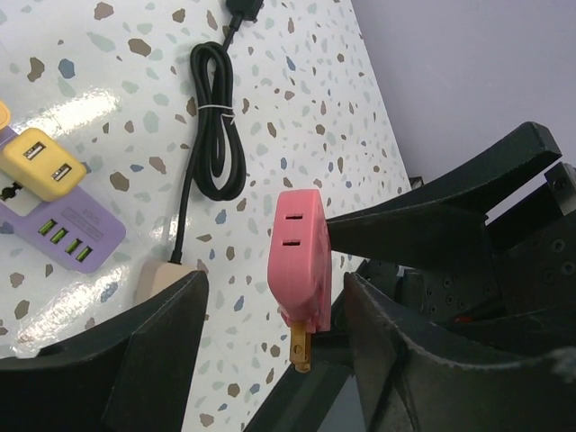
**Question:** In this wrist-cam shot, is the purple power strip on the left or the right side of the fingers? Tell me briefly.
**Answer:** Hmm, left.

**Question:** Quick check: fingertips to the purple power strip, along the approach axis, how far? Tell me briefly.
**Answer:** 9.5 centimeters from the fingertips.

